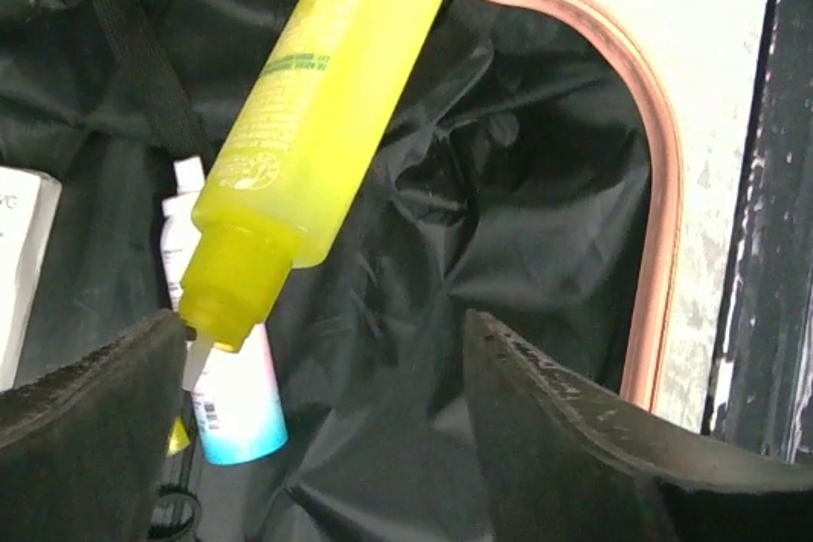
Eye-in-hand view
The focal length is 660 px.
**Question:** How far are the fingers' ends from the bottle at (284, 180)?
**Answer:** roughly 0.039 metres

